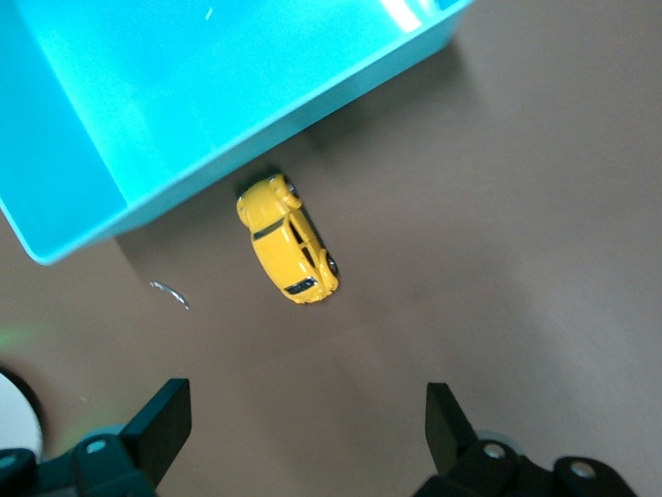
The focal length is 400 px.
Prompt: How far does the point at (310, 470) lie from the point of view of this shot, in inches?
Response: The depth is 15.5 in.

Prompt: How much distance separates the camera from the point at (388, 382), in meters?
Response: Roughly 0.352 m from the viewpoint.

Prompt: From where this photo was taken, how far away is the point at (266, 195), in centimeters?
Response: Its depth is about 31.9 cm.

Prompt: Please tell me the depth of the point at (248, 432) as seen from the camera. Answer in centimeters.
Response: The point at (248, 432) sits about 40.1 cm away.

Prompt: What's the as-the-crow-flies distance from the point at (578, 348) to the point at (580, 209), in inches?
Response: Around 4.3 in.

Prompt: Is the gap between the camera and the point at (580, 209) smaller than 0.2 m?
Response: nope

